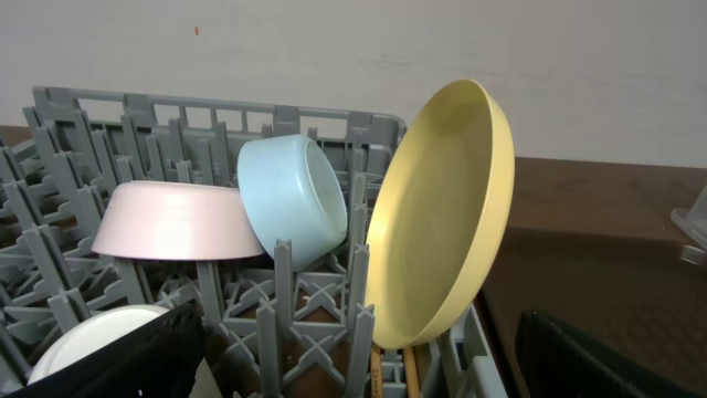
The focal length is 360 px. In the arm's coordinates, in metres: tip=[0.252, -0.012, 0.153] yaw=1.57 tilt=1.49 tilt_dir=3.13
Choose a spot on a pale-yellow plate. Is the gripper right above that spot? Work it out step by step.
Pale-yellow plate: at (443, 202)
Going straight down, the gripper lands: below the image
Gap right in the image ≈ 0.069 m
Gap up in the image ≈ 0.159 m
Image right, in the arm's axes = (cos(yaw), sin(yaw)) = (cos(1.57), sin(1.57)) = (0.001, 1.000)
Image up, in the arm's axes = (-sin(yaw), cos(yaw)) = (-1.000, 0.001)
Move = gap right × image right + gap up × image up = 0.069 × (0.001, 1.000) + 0.159 × (-1.000, 0.001) = (-0.159, 0.069) m
Goal = tip + move = (0.252, -0.012) + (-0.159, 0.069) = (0.093, 0.057) m
Distance to move = √((-0.159)² + 0.069²) = 0.173 m
Lined up (within 0.02 m)? 0.173 ≥ 0.02, so no
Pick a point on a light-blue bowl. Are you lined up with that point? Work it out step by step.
Light-blue bowl: at (288, 182)
Going straight down, the gripper lands: below the image
Gap right in the image ≈ -0.043 m
Gap up in the image ≈ 0.163 m
Image right, in the arm's axes = (cos(yaw), sin(yaw)) = (cos(1.57), sin(1.57)) = (0.001, 1.000)
Image up, in the arm's axes = (-sin(yaw), cos(yaw)) = (-1.000, 0.001)
Move = gap right × image right + gap up × image up = -0.043 × (0.001, 1.000) + 0.163 × (-1.000, 0.001) = (-0.163, -0.043) m
Goal = tip + move = (0.252, -0.012) + (-0.163, -0.043) = (0.089, -0.055) m
Distance to move = √((-0.163)² + (-0.043)²) = 0.169 m
Lined up (within 0.02 m)? 0.169 ≥ 0.02, so no
